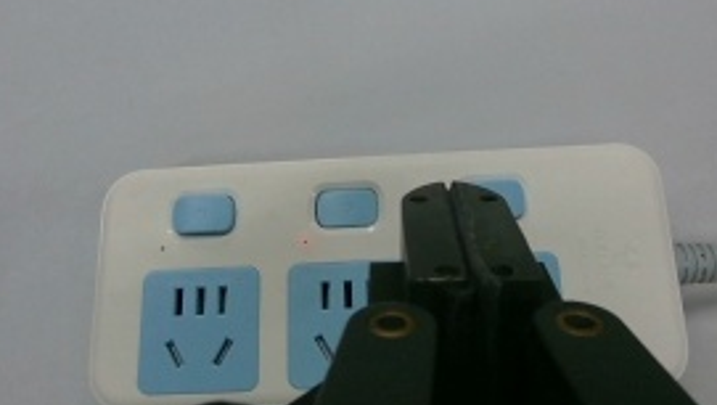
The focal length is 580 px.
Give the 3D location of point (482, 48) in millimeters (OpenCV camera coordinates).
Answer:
(52, -64, 235)

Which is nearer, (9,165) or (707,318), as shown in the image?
(707,318)

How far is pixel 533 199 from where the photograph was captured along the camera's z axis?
0.169 metres

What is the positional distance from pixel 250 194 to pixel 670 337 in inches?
5.12

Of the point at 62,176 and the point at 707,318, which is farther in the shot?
the point at 62,176

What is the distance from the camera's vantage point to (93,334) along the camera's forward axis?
0.567 ft

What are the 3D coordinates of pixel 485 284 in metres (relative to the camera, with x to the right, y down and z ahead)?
(0.018, 0.012, 0.081)

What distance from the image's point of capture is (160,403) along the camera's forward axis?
0.166 metres

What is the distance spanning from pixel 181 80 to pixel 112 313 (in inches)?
4.27

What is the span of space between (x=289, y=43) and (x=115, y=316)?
0.131 metres

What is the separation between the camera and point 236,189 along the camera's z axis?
180 millimetres

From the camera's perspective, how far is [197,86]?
9.52 inches

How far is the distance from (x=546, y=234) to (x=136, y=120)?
0.548 feet

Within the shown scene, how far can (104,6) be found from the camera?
10.42 inches

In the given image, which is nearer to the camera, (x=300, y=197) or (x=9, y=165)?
(x=300, y=197)

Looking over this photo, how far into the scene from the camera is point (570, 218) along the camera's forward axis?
166 mm

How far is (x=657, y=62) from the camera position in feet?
0.734

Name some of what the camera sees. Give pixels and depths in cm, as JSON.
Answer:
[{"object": "strip", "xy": [239, 271], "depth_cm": 17.2}]
